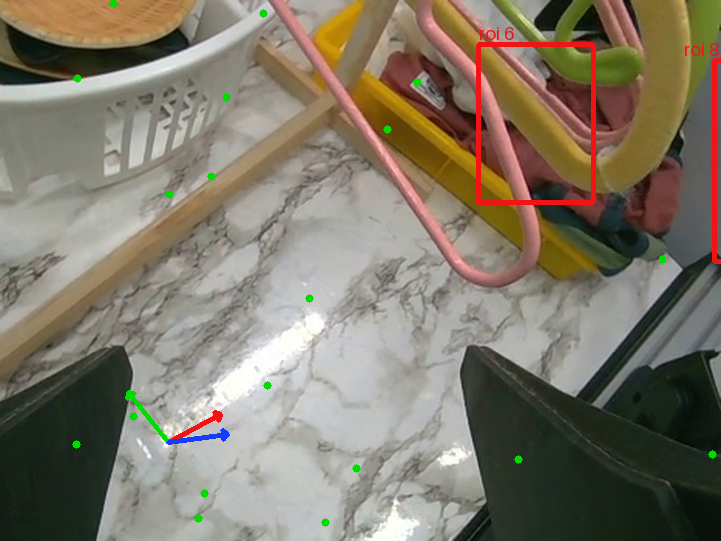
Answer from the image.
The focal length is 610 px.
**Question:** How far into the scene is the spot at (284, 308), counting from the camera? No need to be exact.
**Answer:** 0.53 m.

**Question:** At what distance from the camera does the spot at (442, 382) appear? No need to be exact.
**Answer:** 0.55 m.

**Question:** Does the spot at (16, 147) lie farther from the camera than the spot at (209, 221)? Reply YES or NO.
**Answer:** NO.

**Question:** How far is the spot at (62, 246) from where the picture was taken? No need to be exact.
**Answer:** 0.48 m.

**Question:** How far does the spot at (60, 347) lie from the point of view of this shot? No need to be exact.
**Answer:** 0.45 m.

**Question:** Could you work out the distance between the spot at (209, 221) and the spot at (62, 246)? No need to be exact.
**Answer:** 0.13 m.

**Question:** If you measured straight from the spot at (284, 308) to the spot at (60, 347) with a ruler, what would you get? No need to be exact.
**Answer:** 0.18 m.

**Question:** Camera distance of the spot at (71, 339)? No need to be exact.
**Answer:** 0.45 m.

